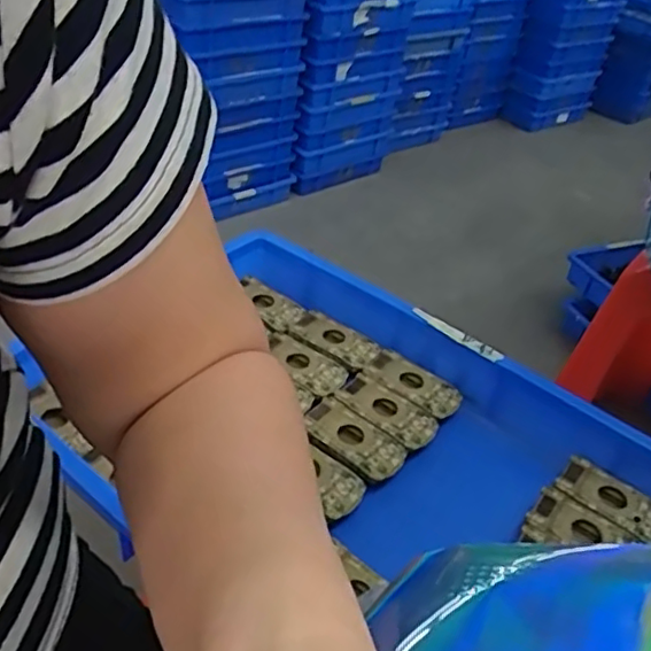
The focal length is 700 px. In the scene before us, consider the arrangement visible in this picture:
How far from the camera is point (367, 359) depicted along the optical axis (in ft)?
2.406

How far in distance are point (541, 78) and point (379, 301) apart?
213.2 centimetres

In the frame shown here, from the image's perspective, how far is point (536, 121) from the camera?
2.671 m

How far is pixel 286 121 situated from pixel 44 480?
1.699 m

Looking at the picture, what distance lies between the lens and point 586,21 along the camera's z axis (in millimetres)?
2542

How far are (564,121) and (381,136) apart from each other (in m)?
0.999

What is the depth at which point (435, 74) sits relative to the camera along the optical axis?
7.609 feet

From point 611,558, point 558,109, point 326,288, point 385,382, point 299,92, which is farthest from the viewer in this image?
point 558,109

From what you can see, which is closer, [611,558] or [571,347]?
[611,558]

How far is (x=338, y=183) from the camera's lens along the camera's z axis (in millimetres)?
2128

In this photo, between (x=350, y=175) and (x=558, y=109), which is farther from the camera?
(x=558, y=109)

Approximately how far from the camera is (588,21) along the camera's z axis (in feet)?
8.323

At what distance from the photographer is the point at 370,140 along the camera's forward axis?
2093 millimetres

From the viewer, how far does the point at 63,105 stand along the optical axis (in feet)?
0.584

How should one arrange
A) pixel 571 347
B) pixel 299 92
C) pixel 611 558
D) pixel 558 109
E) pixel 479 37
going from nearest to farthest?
pixel 611 558, pixel 571 347, pixel 299 92, pixel 479 37, pixel 558 109

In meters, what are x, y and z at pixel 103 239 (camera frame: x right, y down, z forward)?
(-0.067, -0.026, 0.211)

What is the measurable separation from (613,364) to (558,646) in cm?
140.1

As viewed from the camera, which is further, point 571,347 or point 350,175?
point 350,175

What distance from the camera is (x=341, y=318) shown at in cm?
78.8

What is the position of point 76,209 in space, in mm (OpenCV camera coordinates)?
(-72, -34, 201)

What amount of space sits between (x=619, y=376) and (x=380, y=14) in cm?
110.2

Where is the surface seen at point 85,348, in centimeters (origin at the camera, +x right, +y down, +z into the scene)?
(-8.5, 0.8, 24.6)

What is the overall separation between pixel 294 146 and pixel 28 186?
6.018 feet
